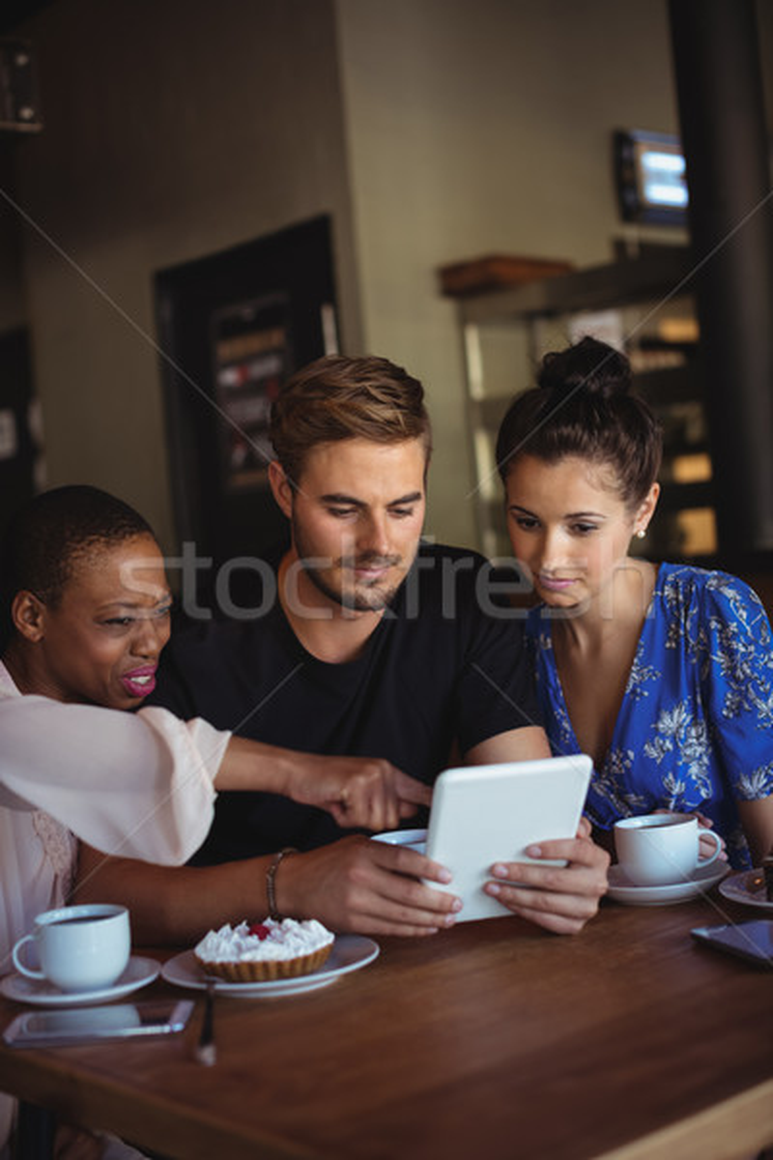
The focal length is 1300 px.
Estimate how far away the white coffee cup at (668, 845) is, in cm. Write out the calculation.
Edge pixels: (615, 847), (721, 847)
Physical size ≈ 12.7 cm
Apparent size = 721 − 615 = 106 px
Depth = focal length × physical size ÷ apparent size = 1300 × 12.7 ÷ 106 = 155.8 cm
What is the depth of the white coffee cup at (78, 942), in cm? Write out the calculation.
Edge pixels: (12, 949), (131, 949)
Physical size ≈ 11.7 cm
Apparent size = 131 − 12 = 119 px
Depth = focal length × physical size ÷ apparent size = 1300 × 11.7 ÷ 119 = 127.8 cm
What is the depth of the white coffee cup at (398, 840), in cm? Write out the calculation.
Edge pixels: (374, 835), (425, 849)
Physical size ≈ 6.2 cm
Apparent size = √((425 − 374)² + (849 − 835)²) = 53 px
Depth = focal length × physical size ÷ apparent size = 1300 × 6.2 ÷ 53 = 152.1 cm
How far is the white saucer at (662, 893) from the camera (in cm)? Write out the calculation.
Edge pixels: (608, 886), (721, 881)
Physical size ≈ 13.3 cm
Apparent size = √((721 − 608)² + (886 − 881)²) = 113 px
Depth = focal length × physical size ÷ apparent size = 1300 × 13.3 ÷ 113 = 153.0 cm
